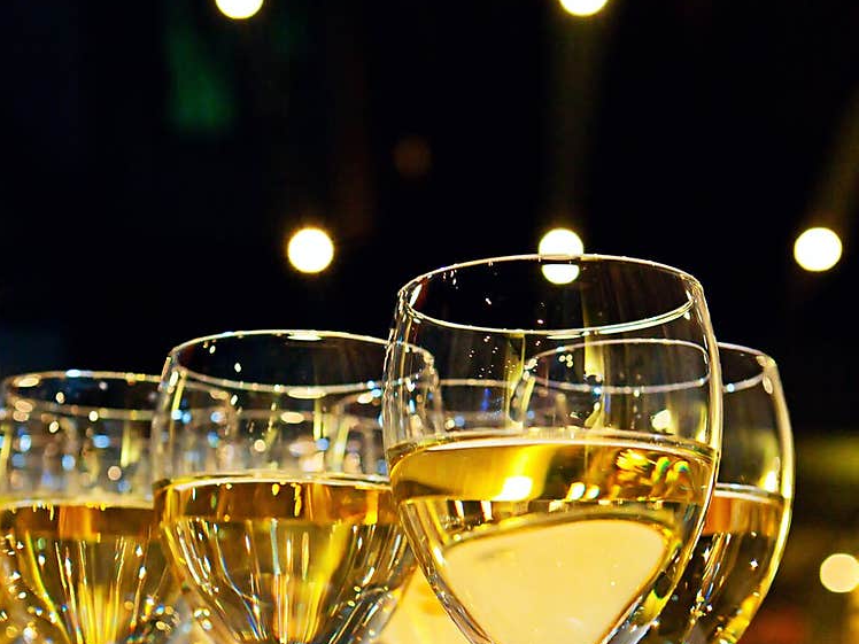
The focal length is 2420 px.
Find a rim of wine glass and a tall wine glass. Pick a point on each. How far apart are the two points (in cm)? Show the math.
Rim of wine glass: at (555, 262), depth ≈ 51.9 cm
Tall wine glass: at (551, 595), depth ≈ 51.0 cm
Gap across the image ≈ 7.2 cm
Depth gap = 51.9 - 51.0 = 0.9 cm
Distance = √(gap across the image² + depth gap²) = √(7.2² + 0.9²) = 7.3 cm
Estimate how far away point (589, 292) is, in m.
0.518
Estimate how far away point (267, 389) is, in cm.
59.3
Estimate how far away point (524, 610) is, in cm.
51.3
